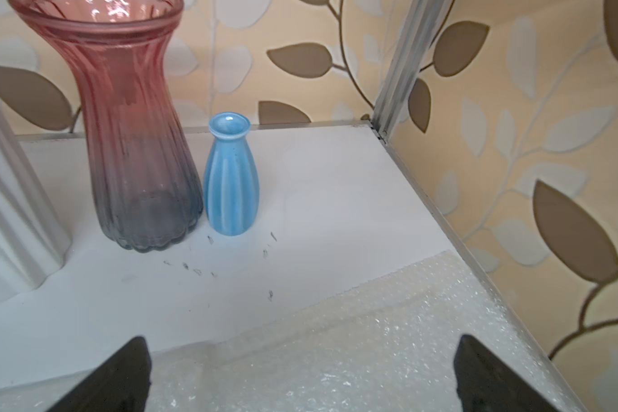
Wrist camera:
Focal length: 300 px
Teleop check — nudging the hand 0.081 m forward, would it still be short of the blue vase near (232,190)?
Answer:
Yes.
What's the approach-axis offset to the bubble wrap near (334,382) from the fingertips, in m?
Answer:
0.101 m forward.
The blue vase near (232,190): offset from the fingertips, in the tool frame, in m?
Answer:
In the end effector's frame, the offset from the fingertips to the blue vase near (232,190) is 0.065 m to the left, 0.052 m down and 0.203 m forward.
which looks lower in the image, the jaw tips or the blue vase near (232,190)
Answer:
The jaw tips are lower in the image.
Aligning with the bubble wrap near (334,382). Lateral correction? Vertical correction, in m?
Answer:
0.032 m to the right and 0.173 m down to line up with the bubble wrap near (334,382).
